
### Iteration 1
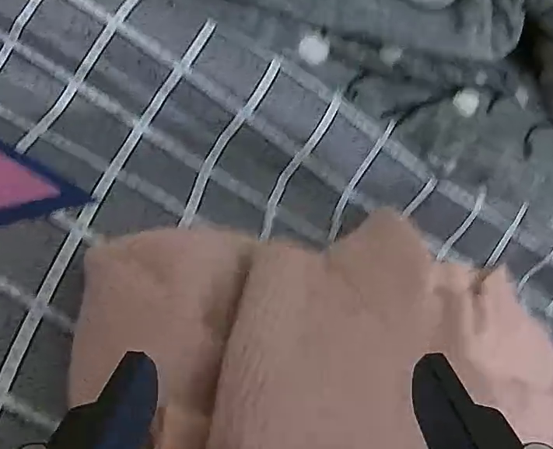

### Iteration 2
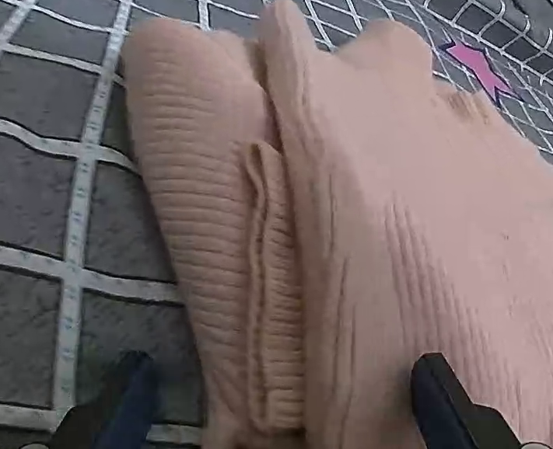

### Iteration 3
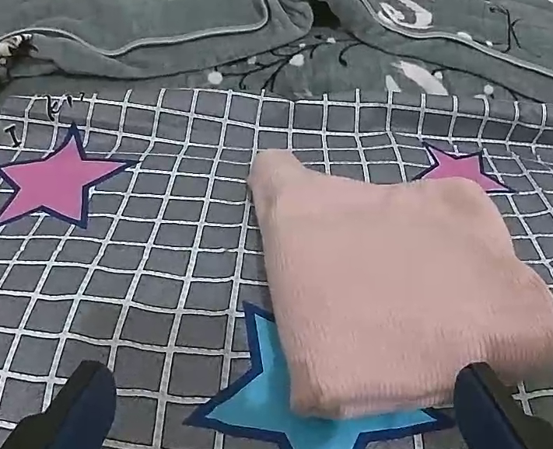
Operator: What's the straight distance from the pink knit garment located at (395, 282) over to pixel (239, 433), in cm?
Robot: about 14.2 centimetres
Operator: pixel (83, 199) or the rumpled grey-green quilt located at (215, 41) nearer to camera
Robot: pixel (83, 199)
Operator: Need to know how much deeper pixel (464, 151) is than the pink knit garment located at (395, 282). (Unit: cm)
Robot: about 26.5 centimetres
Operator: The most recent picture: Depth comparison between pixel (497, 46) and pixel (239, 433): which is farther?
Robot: pixel (497, 46)
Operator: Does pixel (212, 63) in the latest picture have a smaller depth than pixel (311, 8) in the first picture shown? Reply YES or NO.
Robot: NO
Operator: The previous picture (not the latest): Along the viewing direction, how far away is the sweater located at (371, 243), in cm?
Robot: about 11.7 centimetres
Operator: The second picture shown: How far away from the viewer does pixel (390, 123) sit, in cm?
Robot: about 17.2 centimetres
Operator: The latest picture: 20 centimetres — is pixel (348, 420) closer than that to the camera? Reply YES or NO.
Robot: NO
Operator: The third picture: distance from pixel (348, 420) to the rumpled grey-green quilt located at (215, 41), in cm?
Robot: about 50.3 centimetres
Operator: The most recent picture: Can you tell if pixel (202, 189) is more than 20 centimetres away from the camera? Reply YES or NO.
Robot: YES
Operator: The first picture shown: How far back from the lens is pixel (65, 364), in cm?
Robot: about 15.7 centimetres
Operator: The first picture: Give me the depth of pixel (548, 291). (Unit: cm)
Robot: about 33.7 centimetres
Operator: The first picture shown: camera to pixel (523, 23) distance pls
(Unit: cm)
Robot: about 29.6 centimetres
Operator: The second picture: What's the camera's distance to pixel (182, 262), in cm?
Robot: about 12.0 centimetres
